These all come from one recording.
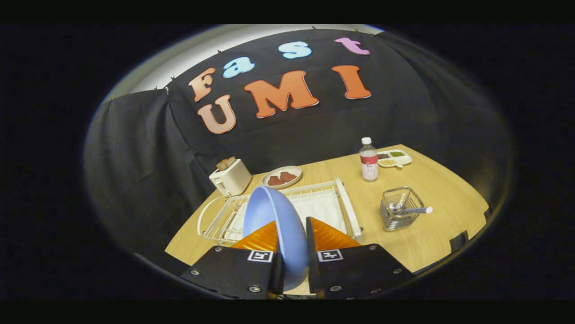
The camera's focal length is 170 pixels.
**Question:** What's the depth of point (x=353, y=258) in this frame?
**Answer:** 2.9 inches.

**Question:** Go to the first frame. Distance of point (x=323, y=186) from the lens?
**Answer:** 18.7 inches from the camera.

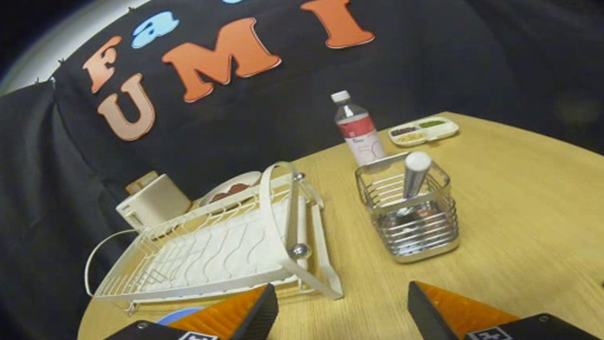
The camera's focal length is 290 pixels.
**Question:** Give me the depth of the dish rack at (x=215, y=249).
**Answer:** 16.9 inches, roughly.

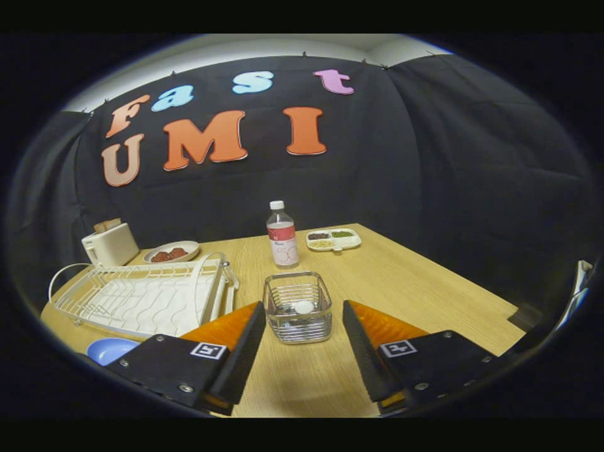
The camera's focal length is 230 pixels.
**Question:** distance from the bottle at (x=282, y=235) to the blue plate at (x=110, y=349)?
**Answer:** I get 14.6 inches.

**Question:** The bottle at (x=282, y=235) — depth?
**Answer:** About 17.7 inches.

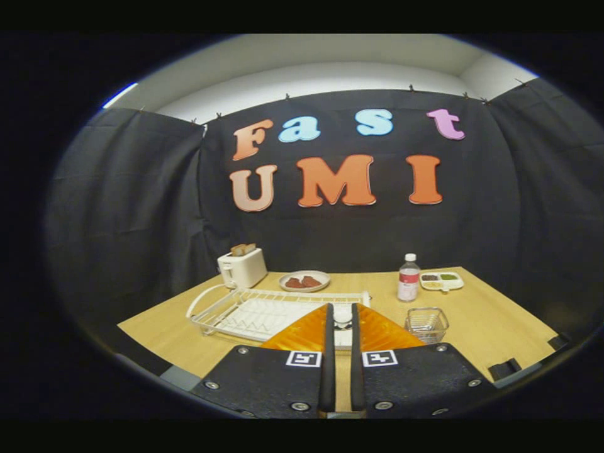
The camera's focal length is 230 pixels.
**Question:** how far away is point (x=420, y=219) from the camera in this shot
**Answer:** Maybe 28.2 inches.

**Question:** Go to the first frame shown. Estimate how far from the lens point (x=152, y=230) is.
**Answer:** Looks like 26.4 inches.

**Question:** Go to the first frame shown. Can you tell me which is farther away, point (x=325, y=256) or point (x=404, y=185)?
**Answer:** Probably point (x=404, y=185).

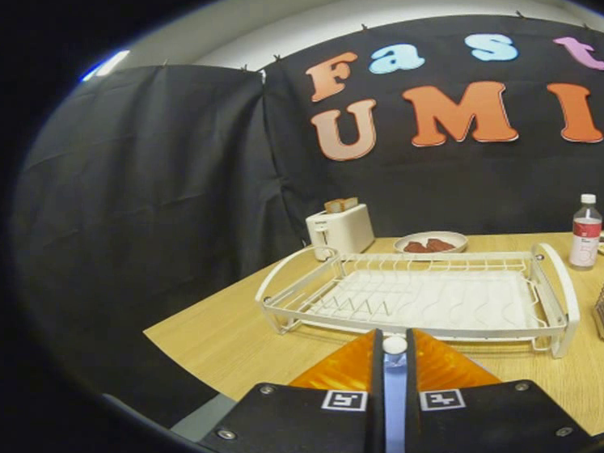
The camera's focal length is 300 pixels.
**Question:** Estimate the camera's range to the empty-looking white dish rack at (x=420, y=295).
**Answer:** I'd estimate 16.3 inches.

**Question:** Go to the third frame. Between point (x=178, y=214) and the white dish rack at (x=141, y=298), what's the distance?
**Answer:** ~15.1 inches

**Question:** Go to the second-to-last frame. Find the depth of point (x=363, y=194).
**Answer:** The depth is 30.4 inches.

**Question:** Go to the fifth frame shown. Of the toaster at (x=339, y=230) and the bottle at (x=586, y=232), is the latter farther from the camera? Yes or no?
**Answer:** No.

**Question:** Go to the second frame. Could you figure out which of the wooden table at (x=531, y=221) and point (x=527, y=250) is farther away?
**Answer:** The wooden table at (x=531, y=221) is the farther one.

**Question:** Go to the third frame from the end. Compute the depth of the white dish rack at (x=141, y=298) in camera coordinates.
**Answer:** Approximately 13.0 inches.

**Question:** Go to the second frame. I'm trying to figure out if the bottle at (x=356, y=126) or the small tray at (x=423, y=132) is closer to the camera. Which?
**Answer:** The nearer one is the bottle.

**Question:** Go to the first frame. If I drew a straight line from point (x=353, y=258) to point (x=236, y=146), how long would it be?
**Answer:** Just about 30.6 inches.

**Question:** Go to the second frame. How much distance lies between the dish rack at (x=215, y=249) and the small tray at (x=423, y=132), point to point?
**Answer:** It's about 17.7 inches.

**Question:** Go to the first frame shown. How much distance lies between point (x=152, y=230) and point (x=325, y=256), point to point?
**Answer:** Just about 38.9 inches.

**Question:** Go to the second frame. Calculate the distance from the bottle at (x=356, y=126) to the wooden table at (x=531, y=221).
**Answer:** approx 12.4 inches

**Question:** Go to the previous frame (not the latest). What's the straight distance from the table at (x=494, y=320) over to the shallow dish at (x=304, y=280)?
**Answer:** About 23.3 inches.

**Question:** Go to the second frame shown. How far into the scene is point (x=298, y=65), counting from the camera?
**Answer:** I'd say 27.5 inches.

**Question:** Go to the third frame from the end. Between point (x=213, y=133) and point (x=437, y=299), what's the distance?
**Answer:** Around 28.2 inches.

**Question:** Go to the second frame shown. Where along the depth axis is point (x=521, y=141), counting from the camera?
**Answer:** It's roughly 15.5 inches from the lens.

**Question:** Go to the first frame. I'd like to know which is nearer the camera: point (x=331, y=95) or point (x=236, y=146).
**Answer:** The nearer one is point (x=331, y=95).

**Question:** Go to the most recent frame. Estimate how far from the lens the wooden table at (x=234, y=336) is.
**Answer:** Maybe 17.8 inches.

